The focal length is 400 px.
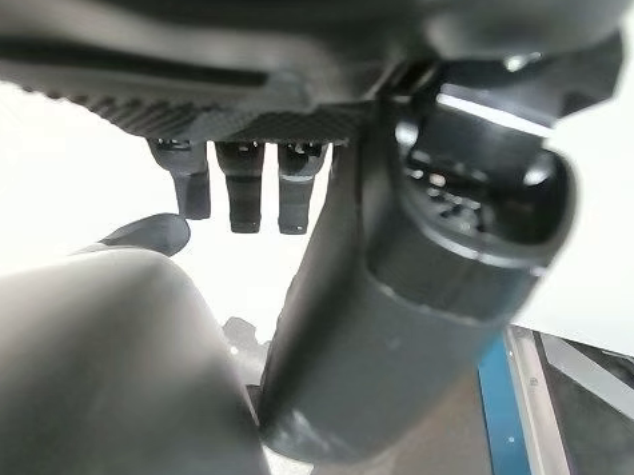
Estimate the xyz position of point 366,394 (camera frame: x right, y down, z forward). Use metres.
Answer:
(0.009, 0.029, 0.075)

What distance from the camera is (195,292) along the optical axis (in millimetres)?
121

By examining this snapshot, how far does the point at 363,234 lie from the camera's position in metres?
0.062

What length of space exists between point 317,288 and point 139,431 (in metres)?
0.046

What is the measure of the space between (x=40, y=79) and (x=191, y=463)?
7.7cm

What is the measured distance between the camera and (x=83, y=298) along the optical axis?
3.59 inches

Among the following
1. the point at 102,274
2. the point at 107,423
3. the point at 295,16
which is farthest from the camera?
the point at 102,274

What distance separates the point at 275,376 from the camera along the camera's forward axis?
92mm

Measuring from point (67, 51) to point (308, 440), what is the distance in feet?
0.280

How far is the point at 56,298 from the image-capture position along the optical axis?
0.089m

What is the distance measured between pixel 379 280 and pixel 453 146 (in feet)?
0.070

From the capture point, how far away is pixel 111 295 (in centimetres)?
9.6

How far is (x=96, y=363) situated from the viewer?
80 millimetres

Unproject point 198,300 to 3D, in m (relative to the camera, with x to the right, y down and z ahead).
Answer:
(-0.036, 0.019, 0.120)

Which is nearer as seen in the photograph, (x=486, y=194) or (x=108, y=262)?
(x=486, y=194)

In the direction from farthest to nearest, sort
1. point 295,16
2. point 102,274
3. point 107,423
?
point 102,274, point 107,423, point 295,16

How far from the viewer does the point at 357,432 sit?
0.273ft

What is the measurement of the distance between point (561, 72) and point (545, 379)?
2.068ft

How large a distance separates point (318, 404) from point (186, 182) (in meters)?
0.105

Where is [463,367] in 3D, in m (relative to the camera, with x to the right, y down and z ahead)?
(0.025, 0.023, 0.070)

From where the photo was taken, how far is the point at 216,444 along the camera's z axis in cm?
9.3

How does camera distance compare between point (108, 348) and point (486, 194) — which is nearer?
point (486, 194)

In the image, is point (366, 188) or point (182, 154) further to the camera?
point (182, 154)
